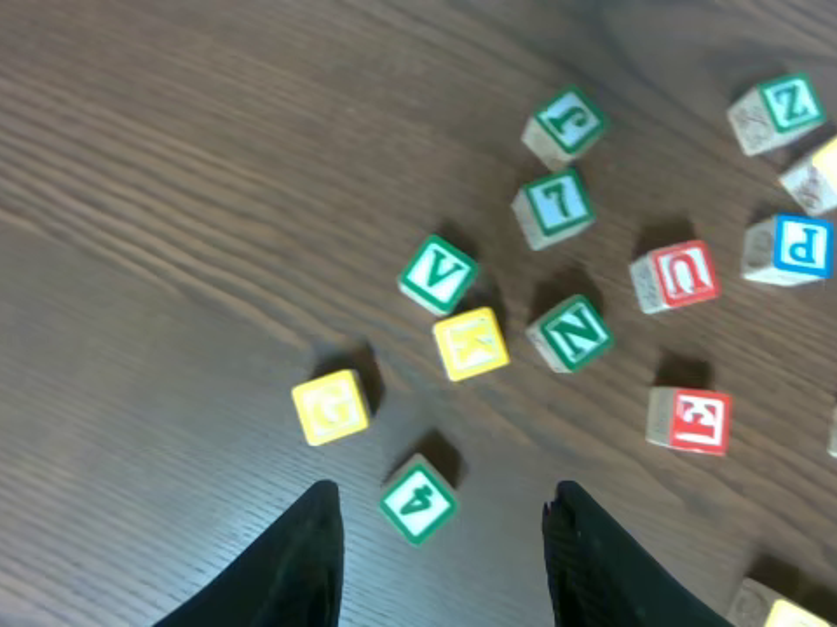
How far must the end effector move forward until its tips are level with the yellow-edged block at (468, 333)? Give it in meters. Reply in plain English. The fingertips would come level with the yellow-edged block at (468, 333) after a forward move of 0.179 m.
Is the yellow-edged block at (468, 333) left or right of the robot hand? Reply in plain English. For alignment with the yellow-edged block at (468, 333), the direction of travel is right.
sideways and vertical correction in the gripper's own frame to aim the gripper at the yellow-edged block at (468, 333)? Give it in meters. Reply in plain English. The alignment correction needed for the yellow-edged block at (468, 333) in the gripper's own frame is 0.014 m right and 0.061 m down.
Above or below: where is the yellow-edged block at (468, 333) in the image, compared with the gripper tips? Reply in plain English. In the image, the yellow-edged block at (468, 333) is above the gripper tips.
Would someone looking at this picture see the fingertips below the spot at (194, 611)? No.
